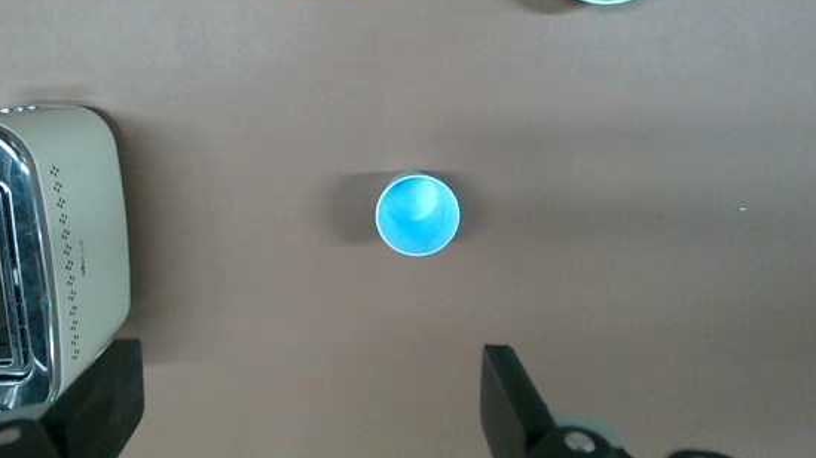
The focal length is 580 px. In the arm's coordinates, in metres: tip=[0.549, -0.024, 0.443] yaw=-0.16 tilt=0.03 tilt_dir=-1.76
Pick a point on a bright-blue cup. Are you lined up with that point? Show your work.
Bright-blue cup: pixel (419, 210)
Where the gripper would land: (340, 168)
Error right in the image ≈ 0.082 m
Error up in the image ≈ -0.043 m
Image right, in the arm's axes = (cos(yaw), sin(yaw)) = (cos(-0.16), sin(-0.16)) = (0.987, -0.159)
Image up, in the arm's axes = (-sin(yaw), cos(yaw)) = (0.159, 0.987)
Move = error right × image right + error up × image up = 0.082 × (0.987, -0.159) + (-0.043) × (0.159, 0.987) = (0.074, -0.055) m
Goal = tip + move = (0.549, -0.024) + (0.074, -0.055) = (0.623, -0.079) m
Length of the move = √(0.074² + (-0.055)²) = 0.092 m
Lined up (within 0.02 m)? 0.092 ≥ 0.02, so no
